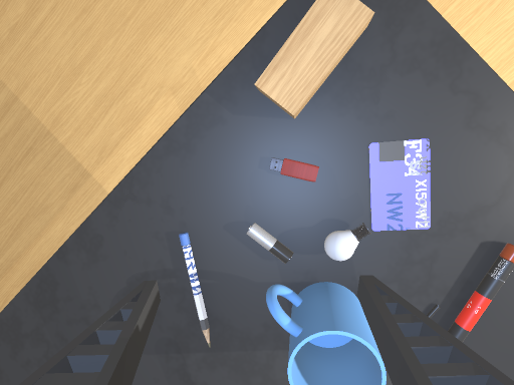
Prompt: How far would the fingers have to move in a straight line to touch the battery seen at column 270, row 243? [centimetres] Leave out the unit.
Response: 21.5

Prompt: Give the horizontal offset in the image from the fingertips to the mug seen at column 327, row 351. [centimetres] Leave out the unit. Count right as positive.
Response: +7.4

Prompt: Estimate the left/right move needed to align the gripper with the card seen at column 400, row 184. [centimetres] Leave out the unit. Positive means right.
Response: +13.8

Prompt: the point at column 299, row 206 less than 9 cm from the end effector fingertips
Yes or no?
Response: No

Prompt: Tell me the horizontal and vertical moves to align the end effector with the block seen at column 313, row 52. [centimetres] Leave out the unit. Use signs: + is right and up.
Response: [+5.0, +6.7]

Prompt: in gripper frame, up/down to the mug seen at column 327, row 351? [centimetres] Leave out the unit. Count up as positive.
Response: -21.5

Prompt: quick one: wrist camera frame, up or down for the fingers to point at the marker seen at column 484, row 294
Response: down

